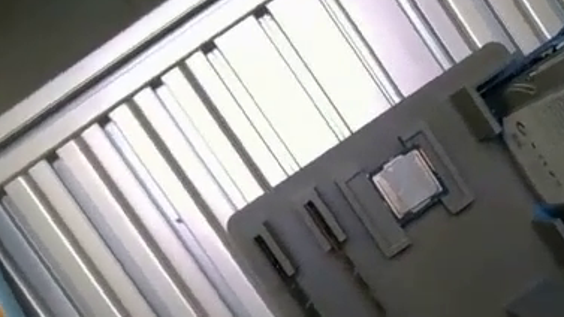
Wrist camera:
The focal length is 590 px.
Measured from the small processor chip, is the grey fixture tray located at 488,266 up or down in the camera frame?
down
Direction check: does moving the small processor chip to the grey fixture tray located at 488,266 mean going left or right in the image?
right
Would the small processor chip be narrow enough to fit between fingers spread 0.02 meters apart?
no
